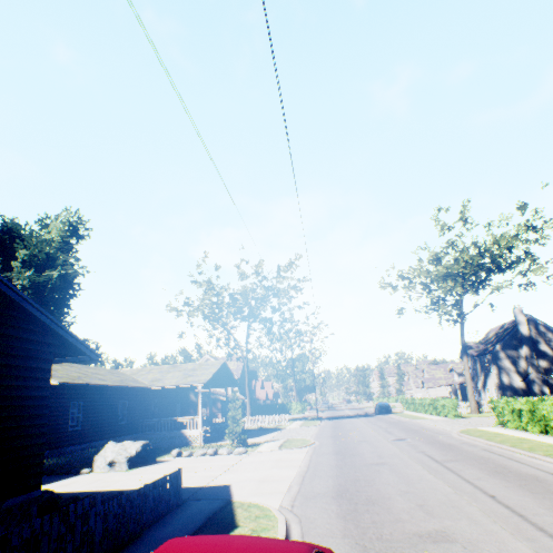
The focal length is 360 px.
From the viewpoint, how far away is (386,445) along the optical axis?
61.8 feet

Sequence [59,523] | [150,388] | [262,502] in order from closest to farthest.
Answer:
[59,523], [262,502], [150,388]

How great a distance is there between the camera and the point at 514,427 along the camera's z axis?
72.1 ft

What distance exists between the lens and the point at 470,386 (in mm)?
37644

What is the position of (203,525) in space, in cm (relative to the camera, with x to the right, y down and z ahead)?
(-172, 586, 784)

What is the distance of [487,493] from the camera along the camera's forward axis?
9.16m

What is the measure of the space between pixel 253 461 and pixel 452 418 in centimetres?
2420

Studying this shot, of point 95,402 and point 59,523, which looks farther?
point 95,402

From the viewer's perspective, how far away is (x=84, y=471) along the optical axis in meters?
16.4

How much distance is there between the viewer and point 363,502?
9067mm

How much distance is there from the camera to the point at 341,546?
6.48 meters

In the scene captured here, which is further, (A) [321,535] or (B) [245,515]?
(B) [245,515]

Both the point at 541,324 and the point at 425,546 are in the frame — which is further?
the point at 541,324

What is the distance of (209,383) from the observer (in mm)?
29140

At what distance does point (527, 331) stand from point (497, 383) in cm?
766

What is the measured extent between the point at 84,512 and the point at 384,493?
7.80 metres

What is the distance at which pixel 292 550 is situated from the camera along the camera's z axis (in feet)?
9.11

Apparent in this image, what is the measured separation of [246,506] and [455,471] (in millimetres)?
7624

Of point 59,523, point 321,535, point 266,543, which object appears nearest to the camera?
point 266,543

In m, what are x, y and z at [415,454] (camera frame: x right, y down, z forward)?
(6.31, 8.16, 15.63)

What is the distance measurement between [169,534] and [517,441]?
1708 cm

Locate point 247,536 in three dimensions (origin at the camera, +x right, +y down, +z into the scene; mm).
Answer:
(-264, 2365, 3027)

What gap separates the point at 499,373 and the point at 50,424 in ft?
157
